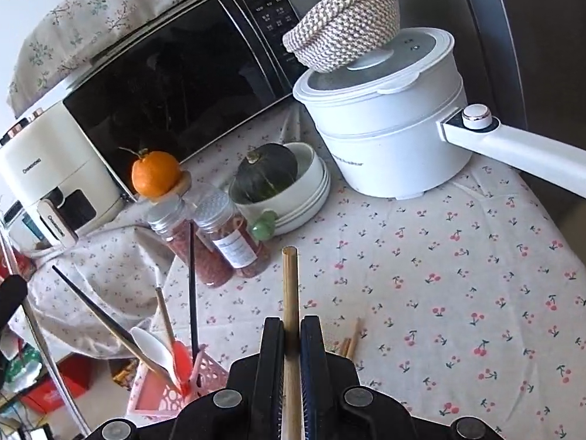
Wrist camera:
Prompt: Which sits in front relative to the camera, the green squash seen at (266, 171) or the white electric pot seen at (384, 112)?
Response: white electric pot

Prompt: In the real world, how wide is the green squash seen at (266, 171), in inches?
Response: 4.1

